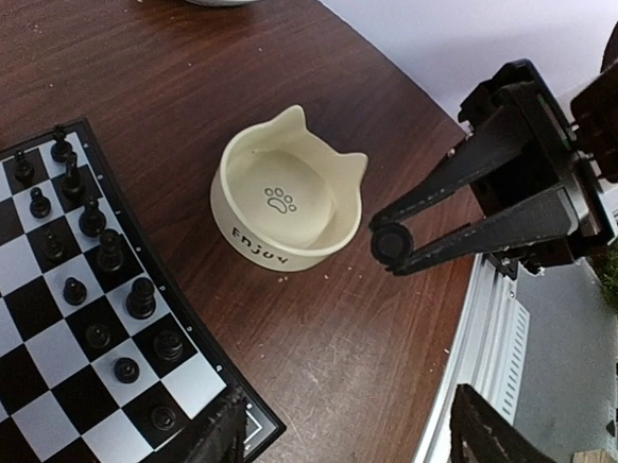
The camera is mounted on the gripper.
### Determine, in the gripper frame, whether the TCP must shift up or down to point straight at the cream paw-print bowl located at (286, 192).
down

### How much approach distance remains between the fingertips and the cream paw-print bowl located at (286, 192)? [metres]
0.231 m

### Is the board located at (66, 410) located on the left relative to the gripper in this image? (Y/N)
Y

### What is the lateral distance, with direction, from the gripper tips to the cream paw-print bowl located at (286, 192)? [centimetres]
5.7 cm left

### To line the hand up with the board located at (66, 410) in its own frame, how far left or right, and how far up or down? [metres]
0.160 m left and 0.070 m down

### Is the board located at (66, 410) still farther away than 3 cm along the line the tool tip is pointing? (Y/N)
N

